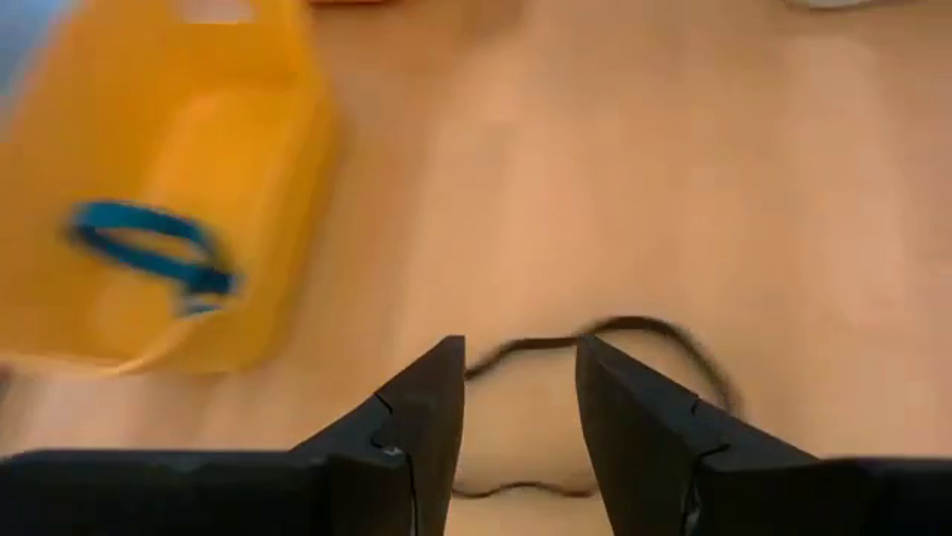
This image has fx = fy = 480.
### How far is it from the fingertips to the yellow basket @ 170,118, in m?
around 0.316 meters

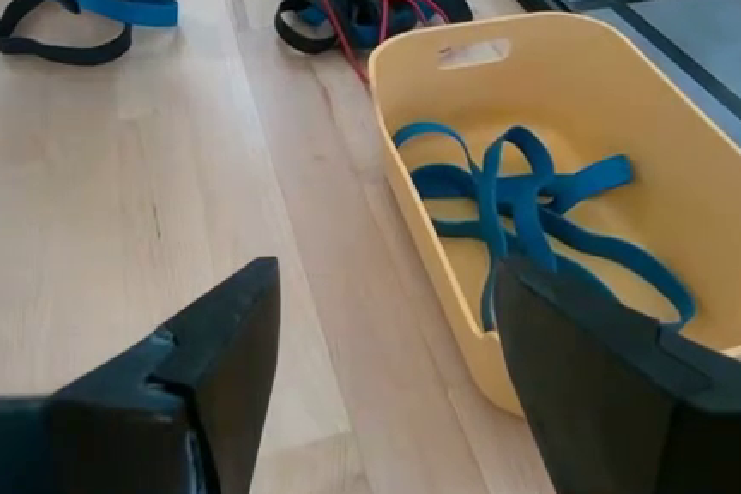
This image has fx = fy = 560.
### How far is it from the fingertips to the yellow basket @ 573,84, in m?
around 0.271 meters

